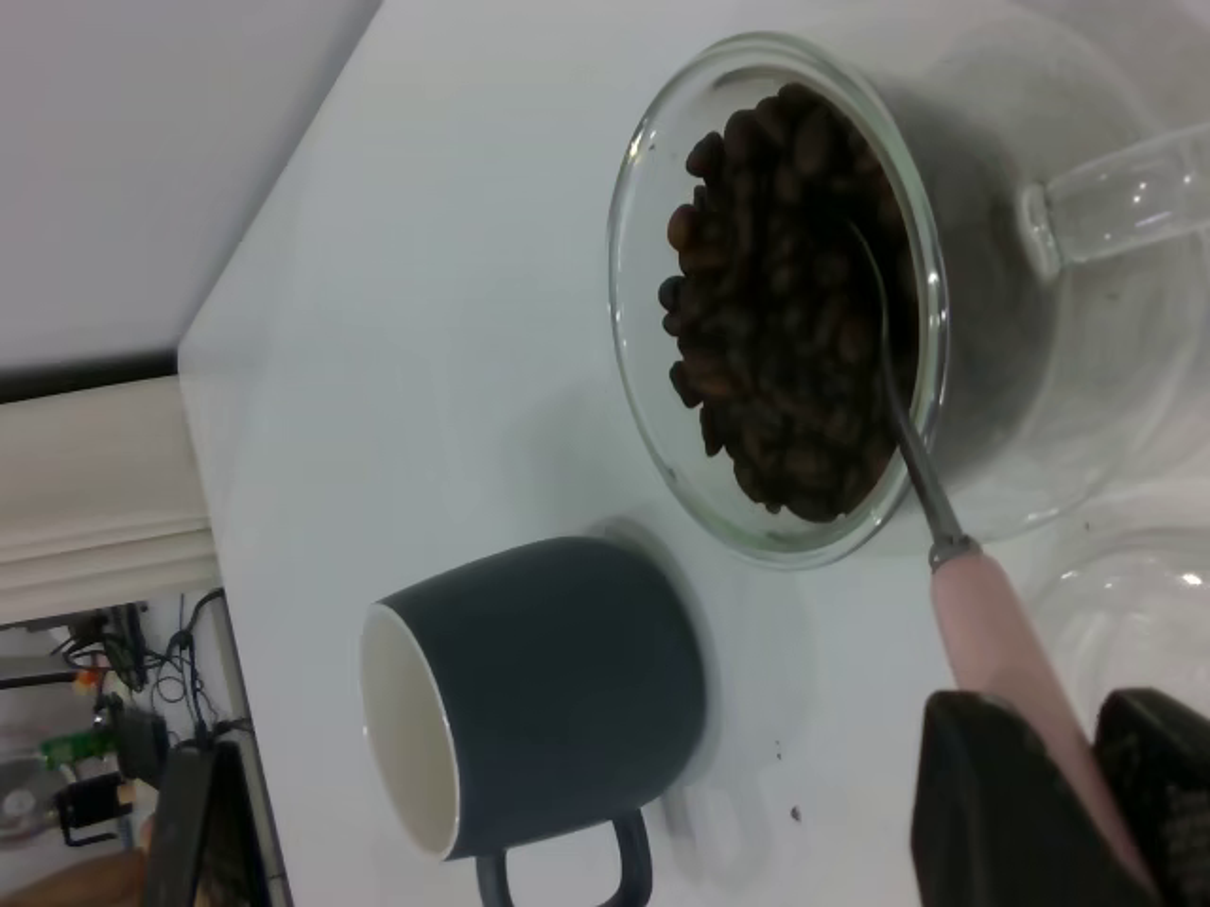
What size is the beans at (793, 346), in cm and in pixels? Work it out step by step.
Actual span: about 7.2 cm
Edge pixels: (759, 103), (819, 522)
Apparent span = sqrt((819 - 759)^2 + (522 - 103)^2) = 423 px
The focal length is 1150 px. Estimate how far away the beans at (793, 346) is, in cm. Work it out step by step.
Distance from the camera = focal length * actual span / apparent span = 1150 * 7.2 / 423 = 19.6 cm
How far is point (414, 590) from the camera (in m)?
0.349
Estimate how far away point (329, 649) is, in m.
0.694
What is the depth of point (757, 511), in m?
0.214
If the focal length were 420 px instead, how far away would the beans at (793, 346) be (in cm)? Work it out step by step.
Distance from the camera = focal length * actual span / apparent span = 420 * 7.2 / 423 = 7.1 cm
